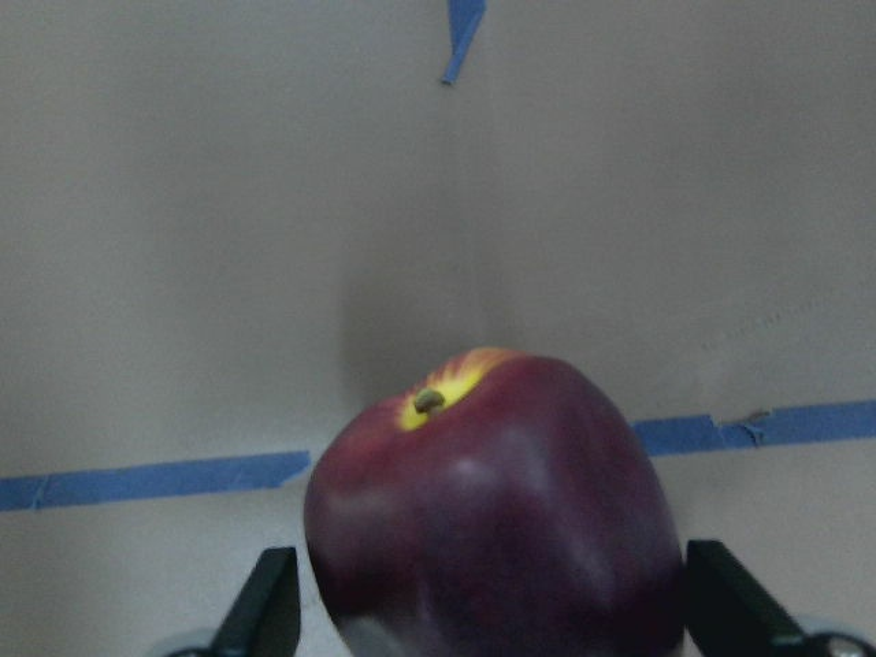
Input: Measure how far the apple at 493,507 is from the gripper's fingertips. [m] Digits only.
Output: 0.045
